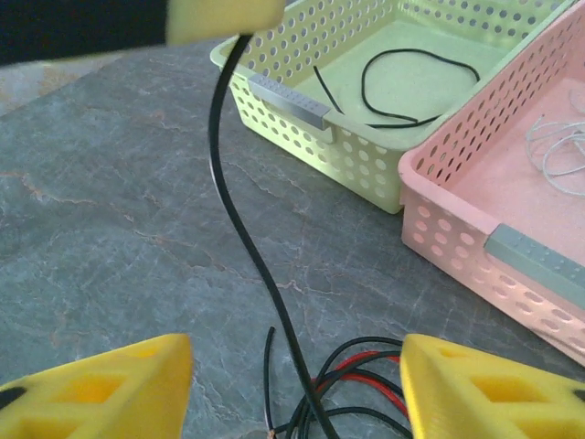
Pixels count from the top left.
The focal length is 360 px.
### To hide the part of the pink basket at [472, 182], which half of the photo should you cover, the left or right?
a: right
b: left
a

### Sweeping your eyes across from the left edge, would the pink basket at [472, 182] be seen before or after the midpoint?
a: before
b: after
b

